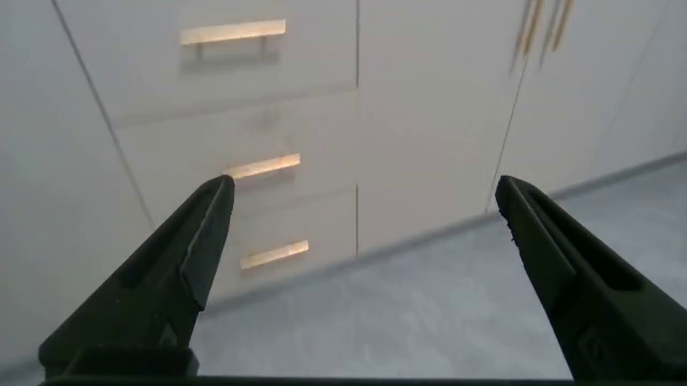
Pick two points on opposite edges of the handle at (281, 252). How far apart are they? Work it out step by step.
Physical size ≈ 14.6 cm
Edge pixels: (241, 265), (308, 245)
Size in pixels = √((308 − 241)² + (265 − 245)²) = 70 px
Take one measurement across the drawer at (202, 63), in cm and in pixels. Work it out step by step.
Physical size ≈ 38.1 cm
Edge pixels: (84, 63), (354, 63)
Size in pixels = 354 − 84 = 270 px
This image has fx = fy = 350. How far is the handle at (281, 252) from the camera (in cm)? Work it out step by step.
Distance from the camera = focal length × physical size / size in pixels = 350 × 14.6 / 70 = 73.0 cm
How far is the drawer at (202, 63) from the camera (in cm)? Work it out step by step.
Distance from the camera = focal length × physical size / size in pixels = 350 × 38.1 / 270 = 49.4 cm
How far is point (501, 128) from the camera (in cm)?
81.9
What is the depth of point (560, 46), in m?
0.74
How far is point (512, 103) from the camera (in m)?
0.79
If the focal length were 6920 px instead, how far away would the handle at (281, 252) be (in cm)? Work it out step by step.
Distance from the camera = focal length × physical size / size in pixels = 6920 × 14.6 / 70 = 1443.3 cm
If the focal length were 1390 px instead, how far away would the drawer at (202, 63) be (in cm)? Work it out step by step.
Distance from the camera = focal length × physical size / size in pixels = 1390 × 38.1 / 270 = 196.1 cm
